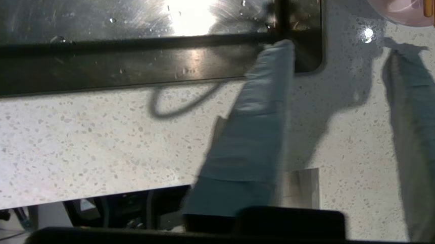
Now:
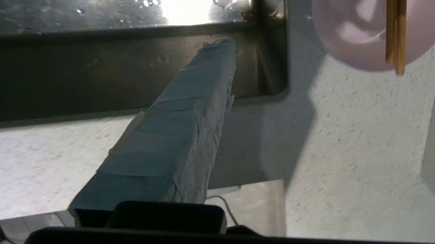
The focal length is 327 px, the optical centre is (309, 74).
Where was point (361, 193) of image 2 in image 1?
[401, 186]
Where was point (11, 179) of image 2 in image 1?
[37, 155]
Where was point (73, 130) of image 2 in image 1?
[108, 99]
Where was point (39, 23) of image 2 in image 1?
[71, 32]
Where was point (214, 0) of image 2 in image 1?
[241, 10]
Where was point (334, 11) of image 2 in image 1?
out of view
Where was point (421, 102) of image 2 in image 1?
out of view
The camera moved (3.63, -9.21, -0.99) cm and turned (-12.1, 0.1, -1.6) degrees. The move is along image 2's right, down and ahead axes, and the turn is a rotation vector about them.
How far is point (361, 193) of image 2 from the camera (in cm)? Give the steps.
Match in image 1: (401, 186)
Lens distortion: small
With the camera's turn undone = (401, 186) rotated by (12.1, -0.1, 1.6) degrees = (394, 115)
Disparity in y = 115 − 193 = -78 px
Pixels from centre = 115 − 74 = 41 px
Depth = (focal length × move down − pixels from centre × move ahead) / disparity = (327 × (-9.21) − 41 × (-0.99)) / (-78) = (-3011.67 − (-40.59)) / (-78) = -2971.08 / (-78) = 38.1 cm
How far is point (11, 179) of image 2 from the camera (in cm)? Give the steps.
Match in image 1: (37, 155)
Lens distortion: small
With the camera's turn undone = (37, 155) rotated by (12.1, -0.1, 1.6) degrees = (42, 77)
Disparity in y = 77 − 179 = -102 px
Pixels from centre = 77 − 74 = 3 px
Depth = (focal length × move down − pixels from centre × move ahead) / disparity = (327 × (-9.21) − 3 × (-0.99)) / (-102) = (-3011.67 − (-2.97)) / (-102) = -3008.7 / (-102) = 29.5 cm
